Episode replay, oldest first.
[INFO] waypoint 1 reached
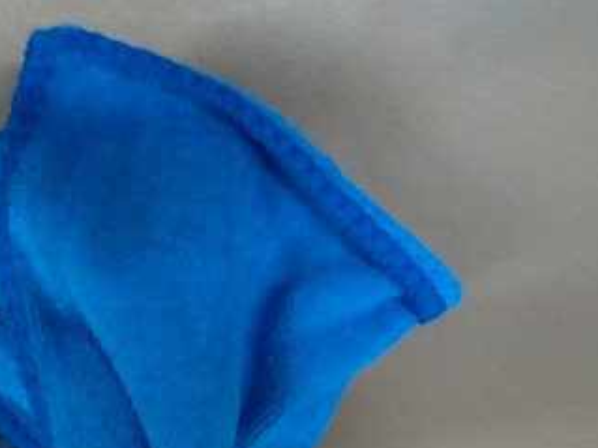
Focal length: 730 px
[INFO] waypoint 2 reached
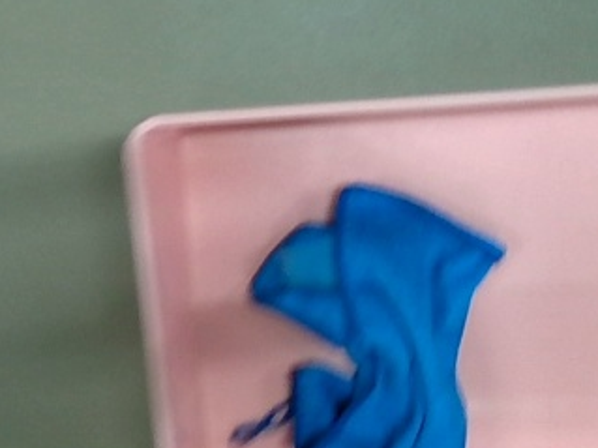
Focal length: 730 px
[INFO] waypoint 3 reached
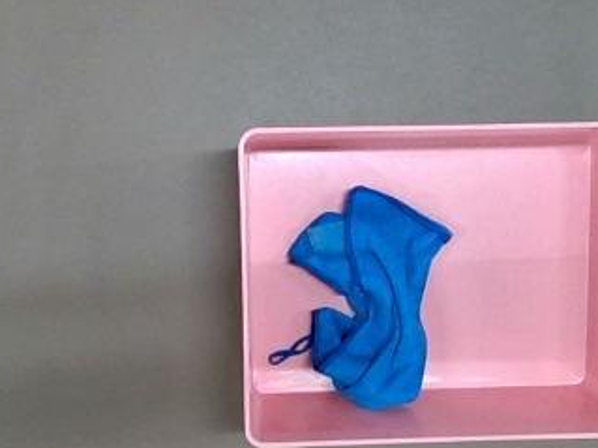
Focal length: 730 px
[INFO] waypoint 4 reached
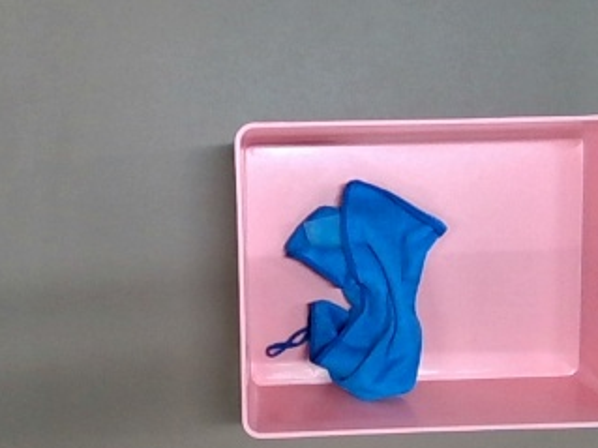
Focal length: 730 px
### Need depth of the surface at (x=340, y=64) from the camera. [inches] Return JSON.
{"value_in": 25.1}

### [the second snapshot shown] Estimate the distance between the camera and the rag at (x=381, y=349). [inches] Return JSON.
{"value_in": 15.4}

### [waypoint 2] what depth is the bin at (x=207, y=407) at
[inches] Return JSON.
{"value_in": 16.8}

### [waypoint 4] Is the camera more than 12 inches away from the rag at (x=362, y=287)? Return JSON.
{"value": true}

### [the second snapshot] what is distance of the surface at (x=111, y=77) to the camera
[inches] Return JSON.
{"value_in": 15.1}

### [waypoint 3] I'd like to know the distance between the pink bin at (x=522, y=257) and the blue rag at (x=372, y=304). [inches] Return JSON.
{"value_in": 5.7}

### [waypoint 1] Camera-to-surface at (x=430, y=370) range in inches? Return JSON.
{"value_in": 7.4}

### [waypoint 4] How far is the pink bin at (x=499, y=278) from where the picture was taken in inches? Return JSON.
{"value_in": 26.3}

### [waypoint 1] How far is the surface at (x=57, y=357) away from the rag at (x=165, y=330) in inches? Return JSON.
{"value_in": 0.9}

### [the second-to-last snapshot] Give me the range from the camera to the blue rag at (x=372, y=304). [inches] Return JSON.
{"value_in": 24.3}

